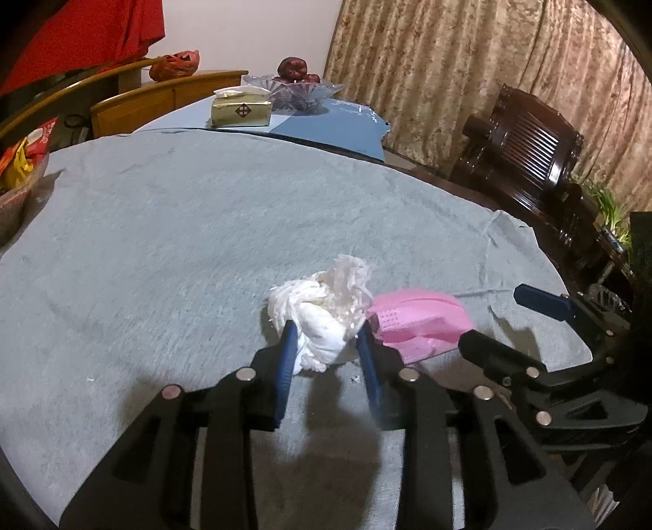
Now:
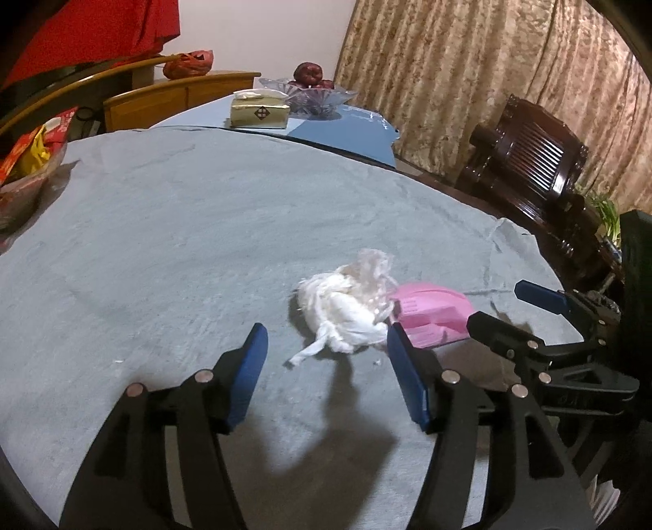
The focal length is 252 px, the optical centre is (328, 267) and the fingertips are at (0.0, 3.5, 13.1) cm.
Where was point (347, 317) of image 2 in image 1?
[316, 332]
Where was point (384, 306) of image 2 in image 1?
[357, 321]
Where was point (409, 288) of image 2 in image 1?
[393, 298]
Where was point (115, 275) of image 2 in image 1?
[91, 289]
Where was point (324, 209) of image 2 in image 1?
[304, 208]
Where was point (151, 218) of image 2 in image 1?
[129, 227]
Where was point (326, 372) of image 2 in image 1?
[299, 391]
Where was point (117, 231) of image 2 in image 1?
[96, 242]
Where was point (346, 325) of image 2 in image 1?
[315, 340]
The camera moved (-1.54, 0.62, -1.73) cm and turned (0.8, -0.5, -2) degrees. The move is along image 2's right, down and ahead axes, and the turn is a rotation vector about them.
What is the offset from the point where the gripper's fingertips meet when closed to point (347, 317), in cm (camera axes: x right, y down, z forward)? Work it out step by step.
In image 1: (316, 332)
Lens distortion: small
Without the rotation = (316, 332) rotated by (-0.8, 0.5, 2) degrees = (316, 335)
Parallax in x = 316 - 347 = -31 px
Pixels from centre = 316 - 328 = -12 px
Depth = (focal length × move right - pixels from centre × move ahead) / parallax = (252 × (-1.54) - (-12) × (-1.73)) / (-31) = (-388.08 - 20.76) / (-31) = -408.84 / (-31) = 13.2 cm
Right of the camera = (x - centre x) × depth / focal length = (347 - 328) × 13.2 / 252 = 1.0 cm
Down from the camera = (y - centre y) × depth / focal length = (317 - 267) × 13.2 / 252 = 2.6 cm
Offset = (right, down, depth) - fingertips = (1.0, 2.6, 13.2) - (0.0, 3.5, 13.1) = (1.0, -0.9, 0.1) cm
Is that point where the fingertips would close? yes
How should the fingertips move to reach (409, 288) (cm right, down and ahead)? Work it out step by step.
In image 1: (393, 298)
Lens distortion: too large to triangulate
Estimated depth ≈ 15.7 cm
Right of the camera ≈ 5.3 cm
Down from the camera ≈ 1.4 cm
Offset = (right, down, depth) - fingertips = (5.3, 1.4, 15.7) - (0.0, 3.5, 13.1) = (5.3, -2.1, 2.6) cm
Is that point where the fingertips would close? no
